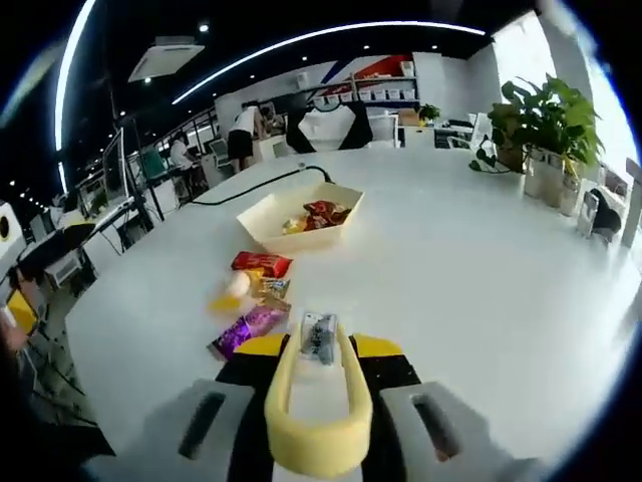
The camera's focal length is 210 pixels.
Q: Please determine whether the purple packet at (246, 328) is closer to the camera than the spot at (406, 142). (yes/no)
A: Yes
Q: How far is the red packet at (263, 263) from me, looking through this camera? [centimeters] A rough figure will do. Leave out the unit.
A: 25
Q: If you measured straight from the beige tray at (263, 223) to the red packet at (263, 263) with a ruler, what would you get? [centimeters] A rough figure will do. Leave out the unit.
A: 13
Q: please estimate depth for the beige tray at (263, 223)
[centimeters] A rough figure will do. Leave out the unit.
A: 37
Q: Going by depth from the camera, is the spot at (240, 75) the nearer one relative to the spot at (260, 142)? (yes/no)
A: No
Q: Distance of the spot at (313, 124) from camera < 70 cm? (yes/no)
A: No
